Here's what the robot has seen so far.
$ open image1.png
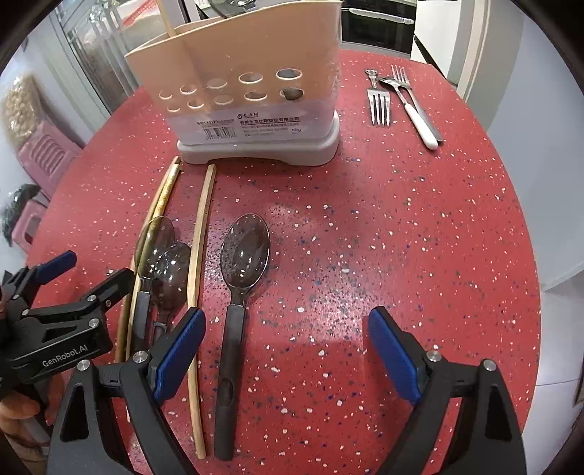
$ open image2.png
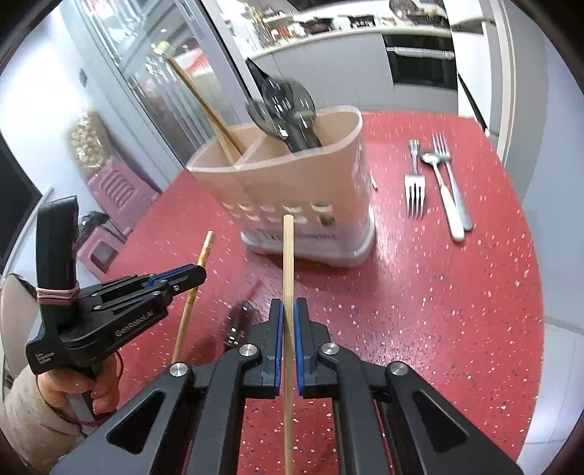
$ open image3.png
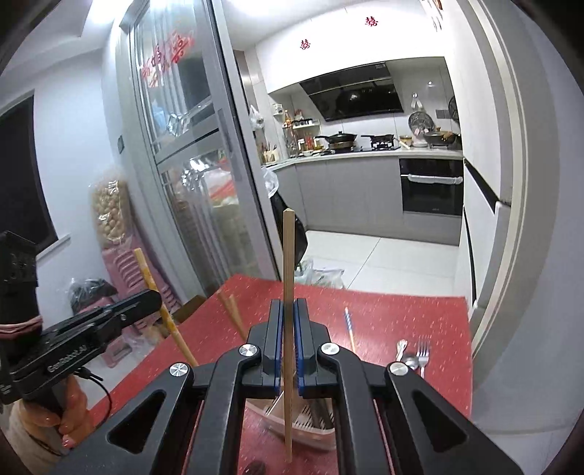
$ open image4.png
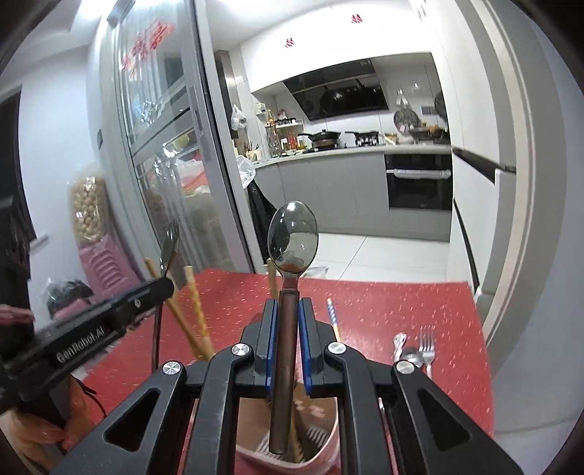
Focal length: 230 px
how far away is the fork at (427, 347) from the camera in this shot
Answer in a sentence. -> The fork at (427, 347) appears at a camera distance of 276 millimeters.
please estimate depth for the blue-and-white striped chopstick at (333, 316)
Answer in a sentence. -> The distance from the camera to the blue-and-white striped chopstick at (333, 316) is 406 millimeters.
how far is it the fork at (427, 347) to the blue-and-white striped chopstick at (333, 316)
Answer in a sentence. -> The direct distance between the fork at (427, 347) and the blue-and-white striped chopstick at (333, 316) works out to 187 millimeters.
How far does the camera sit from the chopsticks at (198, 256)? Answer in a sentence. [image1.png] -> The chopsticks at (198, 256) are at a depth of 149 millimeters.
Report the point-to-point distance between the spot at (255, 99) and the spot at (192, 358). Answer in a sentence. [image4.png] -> Taking depth into account, the spot at (255, 99) and the spot at (192, 358) are 2485 millimeters apart.
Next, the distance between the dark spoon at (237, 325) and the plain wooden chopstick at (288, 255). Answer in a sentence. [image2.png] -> The distance from the dark spoon at (237, 325) to the plain wooden chopstick at (288, 255) is 134 millimeters.
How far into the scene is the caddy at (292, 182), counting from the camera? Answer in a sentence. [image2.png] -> By my estimate, the caddy at (292, 182) is 162 millimeters from the camera.
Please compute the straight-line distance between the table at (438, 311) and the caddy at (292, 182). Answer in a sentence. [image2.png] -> The distance of the table at (438, 311) from the caddy at (292, 182) is about 166 millimeters.
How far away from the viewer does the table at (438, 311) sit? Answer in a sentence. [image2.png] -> Relative to the camera, the table at (438, 311) sits at a depth of 159 millimeters.
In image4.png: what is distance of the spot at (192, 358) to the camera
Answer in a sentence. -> Seen from the camera, the spot at (192, 358) lies at a depth of 370 millimeters.
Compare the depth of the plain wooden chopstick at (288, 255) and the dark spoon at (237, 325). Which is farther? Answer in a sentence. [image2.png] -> Ranking the plain wooden chopstick at (288, 255) and the dark spoon at (237, 325) by depth, the farther comes out as the dark spoon.
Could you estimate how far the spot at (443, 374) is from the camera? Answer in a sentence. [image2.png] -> The spot at (443, 374) is at a depth of 126 millimeters.
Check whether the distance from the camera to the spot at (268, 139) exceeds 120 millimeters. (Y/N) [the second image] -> Y.
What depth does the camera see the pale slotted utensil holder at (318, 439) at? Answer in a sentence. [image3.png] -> The pale slotted utensil holder at (318, 439) is at a depth of 217 millimeters.
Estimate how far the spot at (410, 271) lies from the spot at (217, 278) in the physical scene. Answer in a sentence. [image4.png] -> A string stretched from the spot at (217, 278) to the spot at (410, 271) would measure 1264 millimeters.
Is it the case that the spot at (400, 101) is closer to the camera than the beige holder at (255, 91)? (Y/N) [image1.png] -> N.
